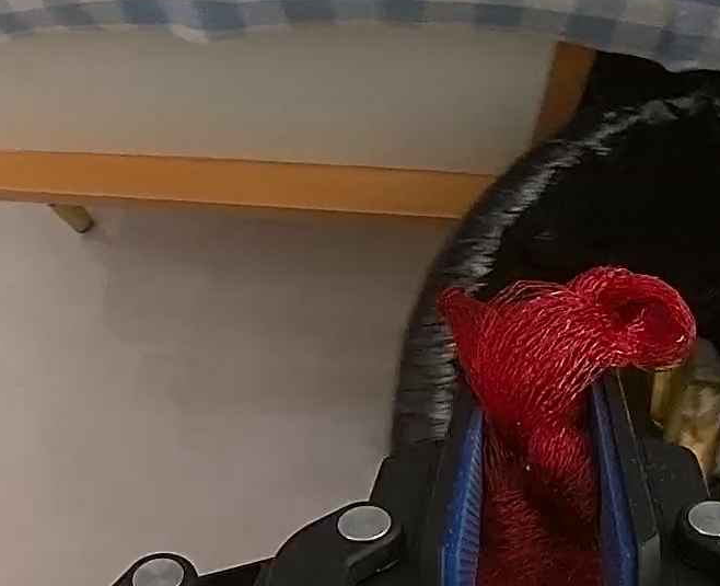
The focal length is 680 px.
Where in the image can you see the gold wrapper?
(689, 394)

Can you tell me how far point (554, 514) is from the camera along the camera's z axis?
9.9 centimetres

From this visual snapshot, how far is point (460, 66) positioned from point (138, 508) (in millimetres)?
385

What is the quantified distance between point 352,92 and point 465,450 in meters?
0.22

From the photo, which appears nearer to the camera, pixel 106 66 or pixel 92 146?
pixel 106 66

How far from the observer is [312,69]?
273 millimetres

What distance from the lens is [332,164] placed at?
13.59 inches

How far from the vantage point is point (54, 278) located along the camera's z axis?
537 millimetres

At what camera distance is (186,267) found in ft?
1.72

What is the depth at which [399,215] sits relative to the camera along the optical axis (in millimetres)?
345

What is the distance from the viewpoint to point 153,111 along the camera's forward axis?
318 mm

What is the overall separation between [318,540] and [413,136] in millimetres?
258

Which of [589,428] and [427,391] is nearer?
[589,428]

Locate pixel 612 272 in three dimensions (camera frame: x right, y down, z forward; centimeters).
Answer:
(4.8, -0.4, 12.3)

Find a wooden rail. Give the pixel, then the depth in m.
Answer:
[192, 180], 0.357 m

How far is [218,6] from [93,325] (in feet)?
1.25

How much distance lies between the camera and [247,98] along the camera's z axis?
0.30 meters

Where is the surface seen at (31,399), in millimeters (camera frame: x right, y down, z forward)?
(-276, 89, 505)

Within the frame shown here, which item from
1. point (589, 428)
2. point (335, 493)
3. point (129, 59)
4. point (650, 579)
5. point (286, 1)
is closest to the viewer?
point (650, 579)

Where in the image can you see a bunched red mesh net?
[564, 351]
